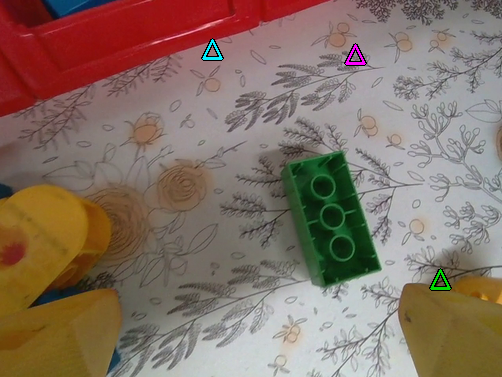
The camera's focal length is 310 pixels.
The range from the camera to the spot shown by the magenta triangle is 20.2 cm.
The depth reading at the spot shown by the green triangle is 17.5 cm.
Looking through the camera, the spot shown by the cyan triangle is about 19.2 cm away.
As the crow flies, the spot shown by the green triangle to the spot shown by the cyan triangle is 19.4 cm.
